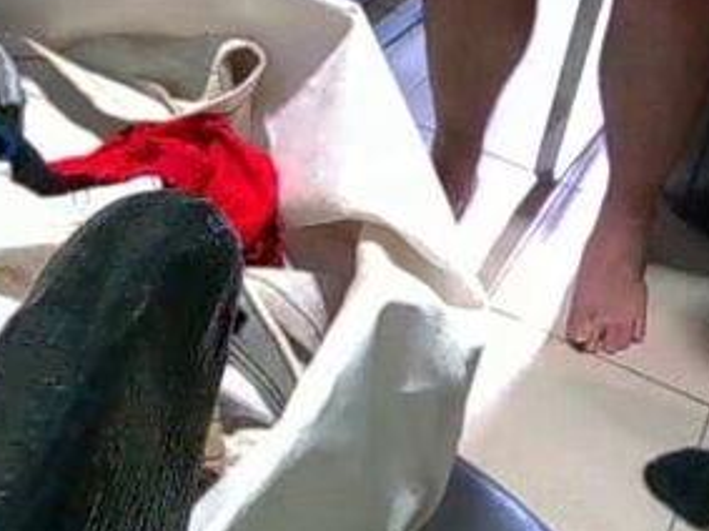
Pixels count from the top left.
Determine whether the spot at [592, 279] is positioned farther from the camera than the spot at [289, 379]. True or false?
Answer: True
Judging from the image, how far is the spot at [592, 279] from the spot at [326, 144]? I need it in centimeters.
Answer: 73.3
Of the spot at [354, 336] and the spot at [281, 98], which has the smaller depth?
Answer: spot at [354, 336]
